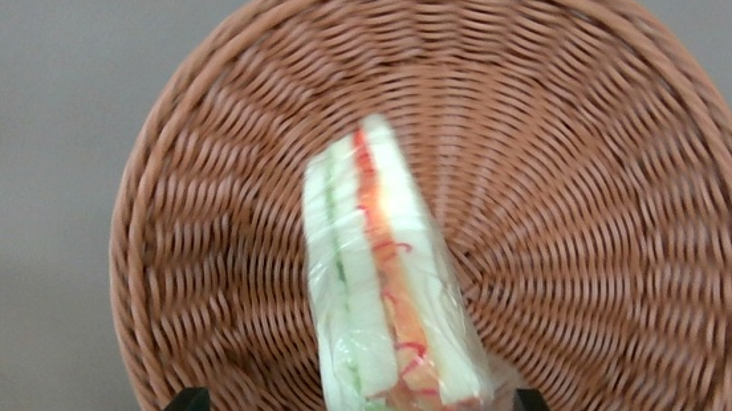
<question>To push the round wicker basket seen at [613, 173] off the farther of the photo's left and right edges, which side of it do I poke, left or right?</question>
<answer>right</answer>
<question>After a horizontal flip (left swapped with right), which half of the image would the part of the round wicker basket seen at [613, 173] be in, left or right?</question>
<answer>left</answer>
